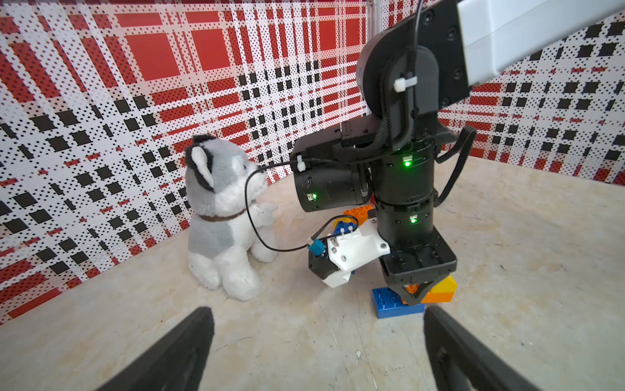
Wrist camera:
### Which direction, left or right, must x grow across the image so that the blue brick at <387, 300> gets a smaller x than the stuffed dog at <222, 237>?
Left.

### Starting a slow upward pan at the bottom of the picture, which would a viewer see before the other: the stuffed dog at <222, 237> or the blue brick at <387, 300>?
The blue brick.

### Suppose the stuffed dog at <222, 237> is to be moved into the blue brick at <387, 300>'s column of the photo. Is the needed shift toward the left?
No.

### Reading the photo as a north-up map, which of the stuffed dog at <222, 237> or the blue brick at <387, 300> would you reach first when walking in from its southern edge?
The blue brick.

